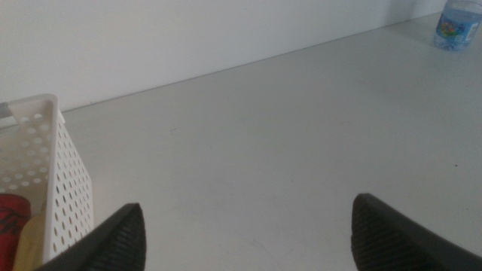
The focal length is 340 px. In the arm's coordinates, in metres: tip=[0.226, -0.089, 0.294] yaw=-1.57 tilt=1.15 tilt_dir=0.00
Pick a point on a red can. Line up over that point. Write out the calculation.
Red can: at (11, 219)
Going straight down, the gripper lands: below the picture
Gap right in the picture ~ -0.263 m
Gap up in the picture ~ 0.144 m
Picture right, in the arm's axes = (cos(yaw), sin(yaw)) = (cos(-1.57), sin(-1.57)) = (0.001, -1.000)
Picture up, in the arm's axes = (-sin(yaw), cos(yaw)) = (1.000, 0.001)
Move = gap right * picture right + gap up * picture up = -0.263 * (0.001, -1.000) + 0.144 * (1.000, 0.001) = (0.144, 0.263) m
New position = tip + move = (0.226, -0.089) + (0.144, 0.263) = (0.370, 0.174) m
Distance to move = sqrt(0.144**2 + 0.263**2) = 0.300 m
Lined up already (within 0.02 m)? 0.300 >= 0.02, so no
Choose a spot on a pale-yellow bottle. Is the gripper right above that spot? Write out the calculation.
Pale-yellow bottle: at (30, 247)
Going straight down, the gripper lands: below the picture
Gap right in the picture ~ -0.221 m
Gap up in the picture ~ 0.105 m
Picture right, in the arm's axes = (cos(yaw), sin(yaw)) = (cos(-1.57), sin(-1.57)) = (0.001, -1.000)
Picture up, in the arm's axes = (-sin(yaw), cos(yaw)) = (1.000, 0.001)
Move = gap right * picture right + gap up * picture up = -0.221 * (0.001, -1.000) + 0.105 * (1.000, 0.001) = (0.105, 0.221) m
New position = tip + move = (0.226, -0.089) + (0.105, 0.221) = (0.331, 0.132) m
Distance to move = sqrt(0.105**2 + 0.221**2) = 0.245 m
Lined up (within 0.02 m)? 0.245 >= 0.02, so no
